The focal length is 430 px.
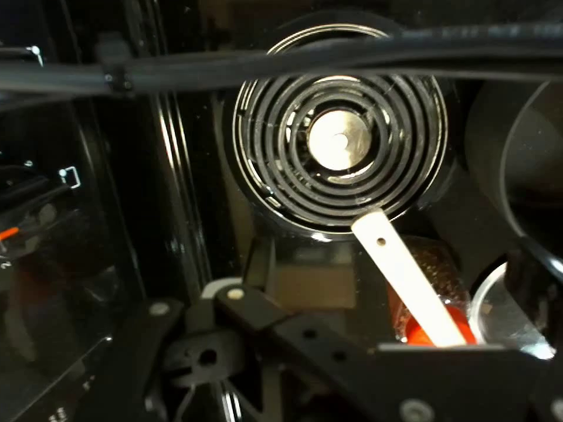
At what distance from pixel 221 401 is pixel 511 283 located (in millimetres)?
501

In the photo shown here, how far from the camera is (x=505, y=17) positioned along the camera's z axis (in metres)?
0.368

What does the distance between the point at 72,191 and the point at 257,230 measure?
22.3cm

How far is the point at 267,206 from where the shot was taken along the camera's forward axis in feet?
1.524

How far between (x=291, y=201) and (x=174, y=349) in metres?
0.350

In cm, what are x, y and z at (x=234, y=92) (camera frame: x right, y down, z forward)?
(-4.5, -11.4, 42.1)

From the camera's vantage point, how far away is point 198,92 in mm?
428

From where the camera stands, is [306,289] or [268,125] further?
[306,289]

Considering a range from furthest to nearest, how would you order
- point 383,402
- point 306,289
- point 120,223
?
point 306,289, point 120,223, point 383,402

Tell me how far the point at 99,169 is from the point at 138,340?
0.249 m

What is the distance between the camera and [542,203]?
1.342 feet

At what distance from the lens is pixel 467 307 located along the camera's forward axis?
36.3 cm

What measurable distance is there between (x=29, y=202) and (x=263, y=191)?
0.246 m

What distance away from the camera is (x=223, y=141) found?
44.5 cm

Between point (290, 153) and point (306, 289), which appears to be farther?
point (306, 289)

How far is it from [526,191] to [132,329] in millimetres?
417

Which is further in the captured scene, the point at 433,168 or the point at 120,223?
the point at 433,168

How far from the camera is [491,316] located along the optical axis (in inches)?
19.27

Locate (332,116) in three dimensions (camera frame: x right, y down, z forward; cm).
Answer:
(5.0, -9.1, 41.1)

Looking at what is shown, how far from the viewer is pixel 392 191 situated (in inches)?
17.11

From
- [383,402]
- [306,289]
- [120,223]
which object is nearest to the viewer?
[383,402]

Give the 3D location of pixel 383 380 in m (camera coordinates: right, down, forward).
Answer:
(0.018, 0.030, 0.074)

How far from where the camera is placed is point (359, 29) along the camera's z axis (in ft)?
1.255
